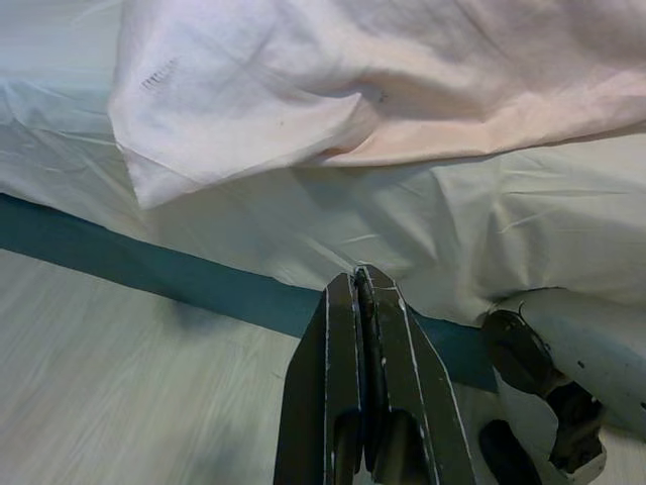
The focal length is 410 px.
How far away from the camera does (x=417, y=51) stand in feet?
1.02

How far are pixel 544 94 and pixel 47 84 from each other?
0.48 metres

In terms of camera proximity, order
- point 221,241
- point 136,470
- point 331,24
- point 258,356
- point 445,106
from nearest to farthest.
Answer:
point 331,24 < point 445,106 < point 221,241 < point 136,470 < point 258,356

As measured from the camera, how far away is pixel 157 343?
2.241 feet

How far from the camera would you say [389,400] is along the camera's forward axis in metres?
0.07

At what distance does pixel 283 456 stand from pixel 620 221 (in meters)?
0.37

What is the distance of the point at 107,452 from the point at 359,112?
58.7cm

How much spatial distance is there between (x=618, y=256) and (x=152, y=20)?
0.41 metres

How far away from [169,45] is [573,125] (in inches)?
12.66

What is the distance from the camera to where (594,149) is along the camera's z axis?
34.3 cm

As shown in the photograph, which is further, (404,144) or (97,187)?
(97,187)

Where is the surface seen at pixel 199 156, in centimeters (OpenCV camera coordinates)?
(-9.6, -5.8, 29.9)

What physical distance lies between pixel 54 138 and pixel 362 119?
357 millimetres

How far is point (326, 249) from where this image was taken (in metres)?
0.44

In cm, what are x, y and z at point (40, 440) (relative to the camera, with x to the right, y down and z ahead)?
(-42.2, 29.7, 58.6)

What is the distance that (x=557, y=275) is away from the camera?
15.08 inches

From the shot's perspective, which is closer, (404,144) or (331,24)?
(331,24)

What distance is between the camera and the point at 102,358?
66.6 cm

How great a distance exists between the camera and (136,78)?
0.946 feet

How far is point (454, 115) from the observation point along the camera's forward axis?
1.125ft

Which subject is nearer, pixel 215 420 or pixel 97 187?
pixel 97 187

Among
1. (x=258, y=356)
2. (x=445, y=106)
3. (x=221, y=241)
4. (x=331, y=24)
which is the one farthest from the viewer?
(x=258, y=356)

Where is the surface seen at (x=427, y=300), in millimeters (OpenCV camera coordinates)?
(106, 71, 449)
